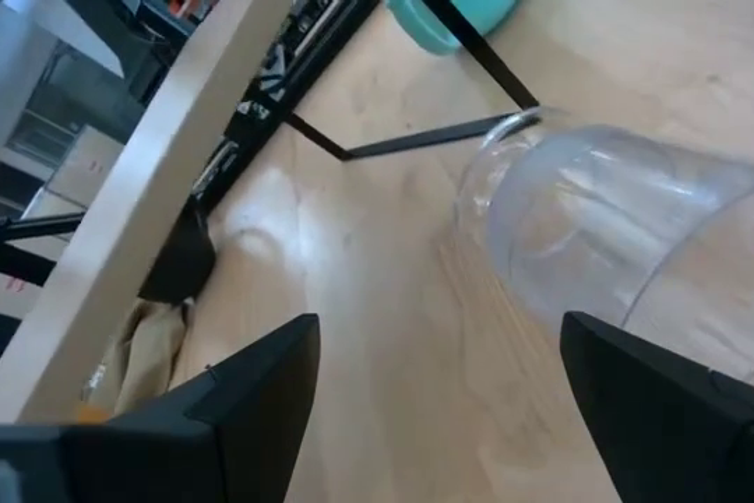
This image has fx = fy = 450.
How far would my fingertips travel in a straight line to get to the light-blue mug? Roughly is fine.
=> About 0.23 meters
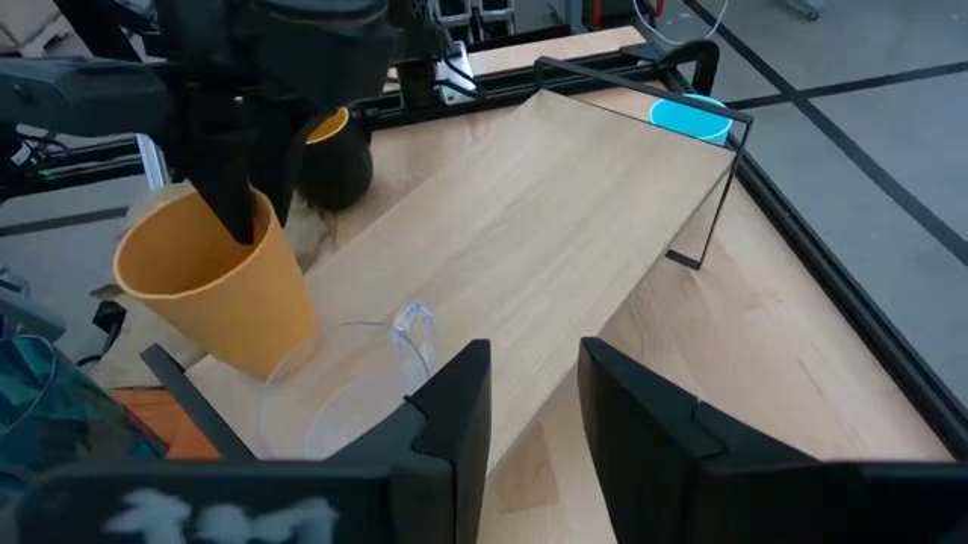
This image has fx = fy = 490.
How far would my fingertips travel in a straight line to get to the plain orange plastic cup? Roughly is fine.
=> About 0.18 meters
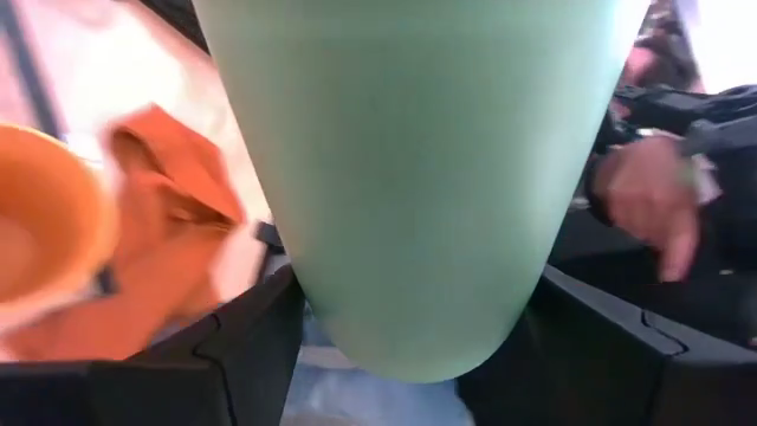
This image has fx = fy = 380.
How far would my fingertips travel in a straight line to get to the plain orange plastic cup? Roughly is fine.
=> About 0.20 meters
